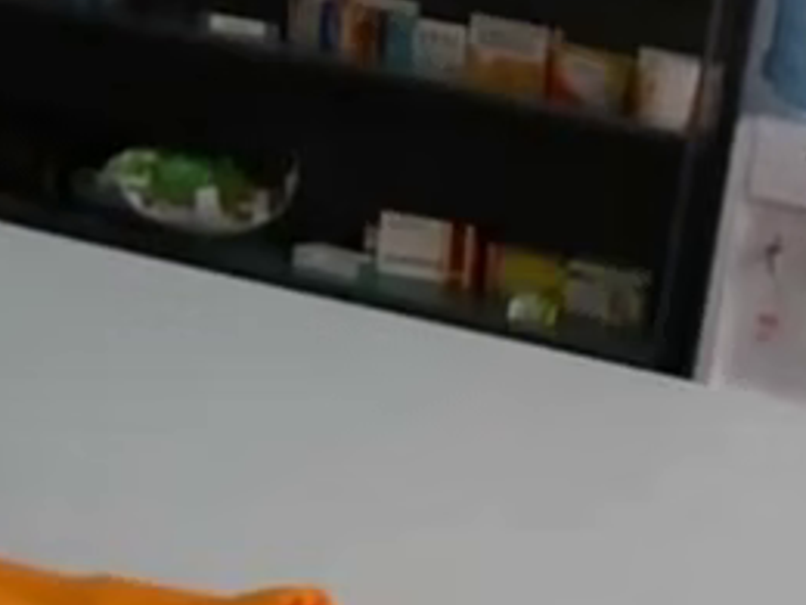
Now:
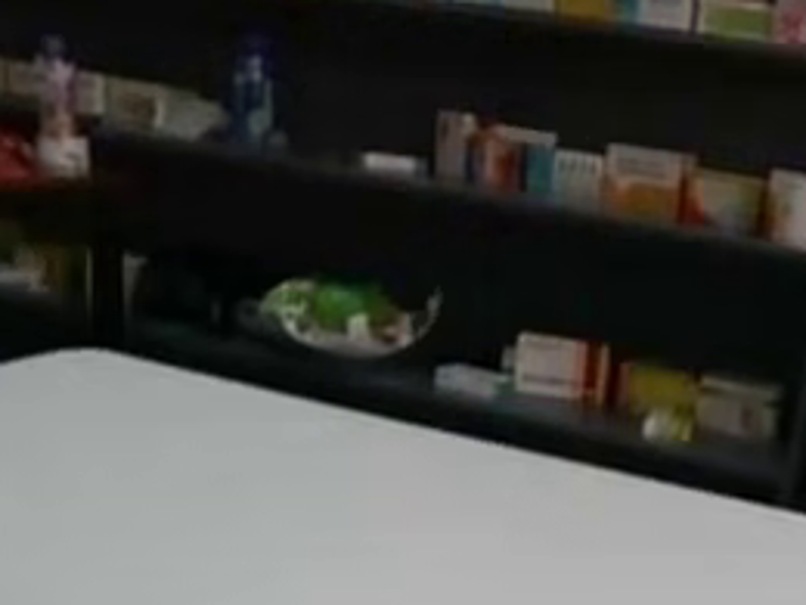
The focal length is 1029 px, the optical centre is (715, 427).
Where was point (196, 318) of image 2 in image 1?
[28, 189]
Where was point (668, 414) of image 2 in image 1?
[534, 297]
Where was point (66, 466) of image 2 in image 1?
out of view
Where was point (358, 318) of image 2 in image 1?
[207, 191]
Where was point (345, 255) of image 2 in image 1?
[190, 125]
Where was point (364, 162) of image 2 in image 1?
[209, 24]
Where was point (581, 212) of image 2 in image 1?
[444, 85]
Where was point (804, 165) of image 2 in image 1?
[670, 44]
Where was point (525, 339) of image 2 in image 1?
[388, 218]
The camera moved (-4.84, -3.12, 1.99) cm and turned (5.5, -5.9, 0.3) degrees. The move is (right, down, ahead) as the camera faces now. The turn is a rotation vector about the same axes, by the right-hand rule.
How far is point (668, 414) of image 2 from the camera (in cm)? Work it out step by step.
In image 1: (534, 297)
Lens distortion: small
With the camera's turn undone = (534, 297) rotated by (-5.5, 5.9, -0.3) degrees = (642, 398)
Shift in x = 642 - 668 = -26 px
Pixels from centre = 642 - 715 = -73 px
Depth = (focal length * move right - pixels from centre * move ahead) / shift = (1029 * (-4.84) - (-73) * 1.99) / (-26) = (-4980.36 - (-145.27)) / (-26) = -4835.09 / (-26) = 186.0 cm
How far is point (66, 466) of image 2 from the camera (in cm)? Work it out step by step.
In image 1: out of view, so can't triangulate
Estimated depth ≈ 60.5 cm
